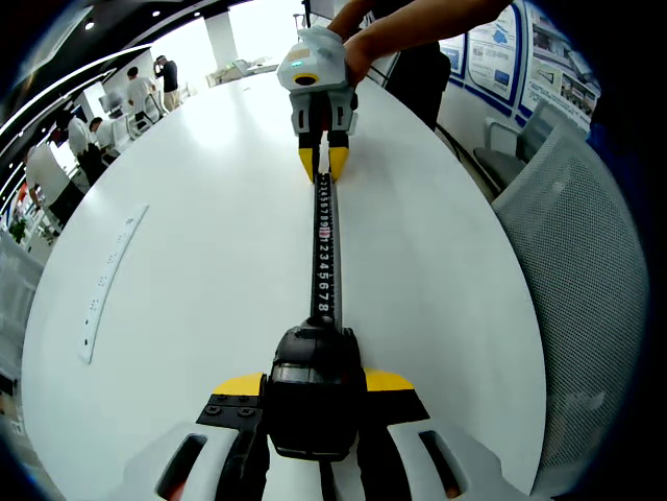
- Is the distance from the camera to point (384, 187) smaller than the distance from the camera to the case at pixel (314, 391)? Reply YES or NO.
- NO
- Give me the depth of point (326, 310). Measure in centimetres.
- 18.2 cm
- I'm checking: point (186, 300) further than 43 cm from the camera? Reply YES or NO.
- NO
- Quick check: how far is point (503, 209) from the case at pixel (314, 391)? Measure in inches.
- 13.6 in
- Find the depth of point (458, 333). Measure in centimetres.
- 16.4 cm
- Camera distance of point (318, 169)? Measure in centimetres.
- 28.1 cm
